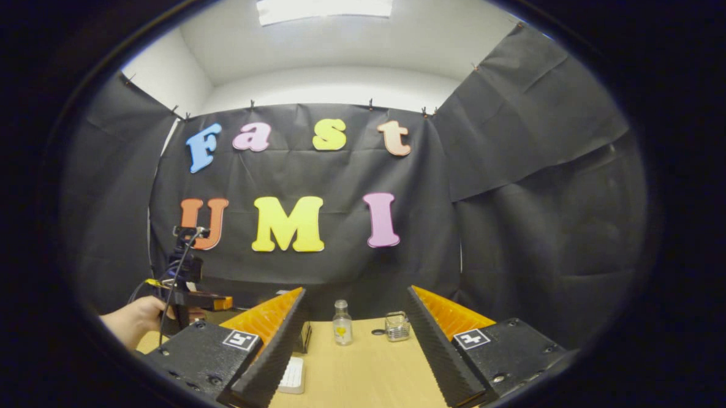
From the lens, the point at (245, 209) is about 86 centimeters away.
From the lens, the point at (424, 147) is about 114 centimeters away.
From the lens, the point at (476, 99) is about 79 centimeters away.
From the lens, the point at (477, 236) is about 82 centimeters away.
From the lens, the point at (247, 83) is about 160 centimeters away.
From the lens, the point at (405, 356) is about 39 centimeters away.
